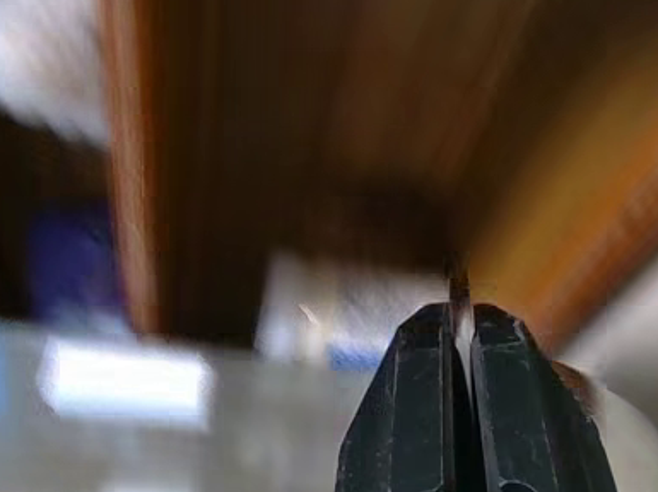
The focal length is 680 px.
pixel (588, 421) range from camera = 8.0 centimeters.
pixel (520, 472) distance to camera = 6.9 centimeters.
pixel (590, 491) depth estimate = 6.9 centimeters.
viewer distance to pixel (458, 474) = 7.7 centimeters.
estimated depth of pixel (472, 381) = 8.9 centimeters.
